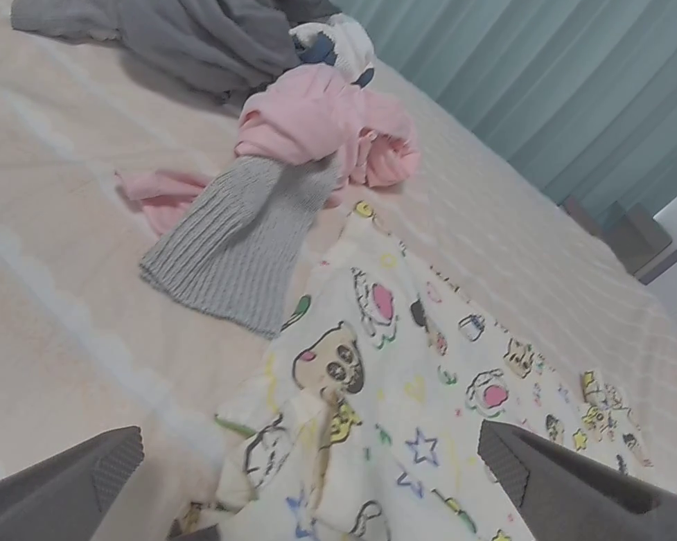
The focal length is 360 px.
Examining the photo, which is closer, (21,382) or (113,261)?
(21,382)

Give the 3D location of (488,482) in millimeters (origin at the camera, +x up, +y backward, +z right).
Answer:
(-151, -226, 108)

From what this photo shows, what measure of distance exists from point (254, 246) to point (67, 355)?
0.442 feet

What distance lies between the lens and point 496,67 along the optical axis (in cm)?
120.0

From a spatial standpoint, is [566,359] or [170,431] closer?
[170,431]

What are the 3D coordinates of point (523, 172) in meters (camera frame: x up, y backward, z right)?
(0.408, -1.416, 0.794)

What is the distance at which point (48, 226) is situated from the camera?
162mm

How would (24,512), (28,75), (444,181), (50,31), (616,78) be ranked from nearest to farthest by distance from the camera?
1. (24,512)
2. (28,75)
3. (50,31)
4. (444,181)
5. (616,78)

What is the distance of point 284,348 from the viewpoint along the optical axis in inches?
7.78

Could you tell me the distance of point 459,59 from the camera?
4.001ft

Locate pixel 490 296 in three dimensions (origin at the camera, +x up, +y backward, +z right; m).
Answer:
(-0.032, -0.407, 0.179)

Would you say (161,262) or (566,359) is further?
(566,359)

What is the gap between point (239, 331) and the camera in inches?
7.87

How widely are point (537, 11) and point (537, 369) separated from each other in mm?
1355

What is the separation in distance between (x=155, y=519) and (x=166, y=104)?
0.325 metres

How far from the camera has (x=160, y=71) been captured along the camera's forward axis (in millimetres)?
321

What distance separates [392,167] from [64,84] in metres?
0.330

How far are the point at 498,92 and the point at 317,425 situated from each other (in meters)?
1.487

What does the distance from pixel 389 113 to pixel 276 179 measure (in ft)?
0.526

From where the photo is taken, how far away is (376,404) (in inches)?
8.31

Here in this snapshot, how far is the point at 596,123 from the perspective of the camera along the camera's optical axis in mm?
1205

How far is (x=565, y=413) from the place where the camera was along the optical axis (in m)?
0.334

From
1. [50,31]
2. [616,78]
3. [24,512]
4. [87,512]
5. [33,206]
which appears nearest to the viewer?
[24,512]
